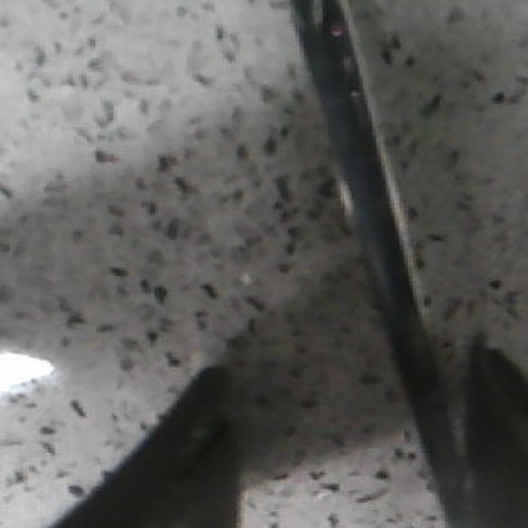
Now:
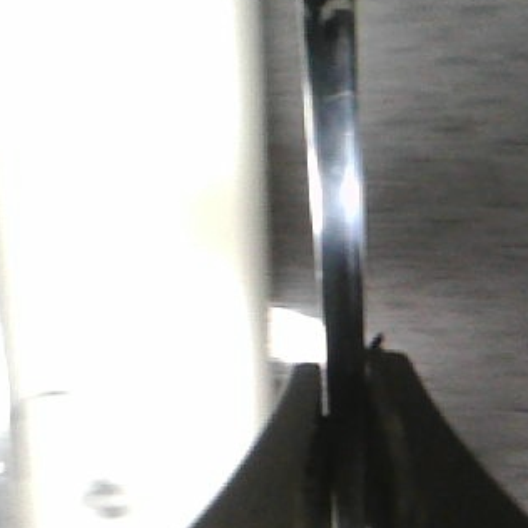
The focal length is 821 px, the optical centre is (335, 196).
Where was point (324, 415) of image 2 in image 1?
on the gripper
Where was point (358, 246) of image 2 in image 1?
moved
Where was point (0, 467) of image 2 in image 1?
out of view
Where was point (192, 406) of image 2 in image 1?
out of view
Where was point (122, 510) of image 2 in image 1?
out of view
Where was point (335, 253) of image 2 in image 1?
moved
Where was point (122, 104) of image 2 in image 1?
out of view
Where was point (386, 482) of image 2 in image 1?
on the gripper
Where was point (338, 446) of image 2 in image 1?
on the gripper
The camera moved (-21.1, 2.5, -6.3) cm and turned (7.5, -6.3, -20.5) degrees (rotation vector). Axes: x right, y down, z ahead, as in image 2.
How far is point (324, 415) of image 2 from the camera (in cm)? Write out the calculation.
Match in image 1: it moves with the camera, so can't triangulate
Estimated depth ≈ 9.6 cm
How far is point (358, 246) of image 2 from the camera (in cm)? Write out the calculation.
Match in image 1: it moved, so can't triangulate
Estimated depth ≈ 10.0 cm
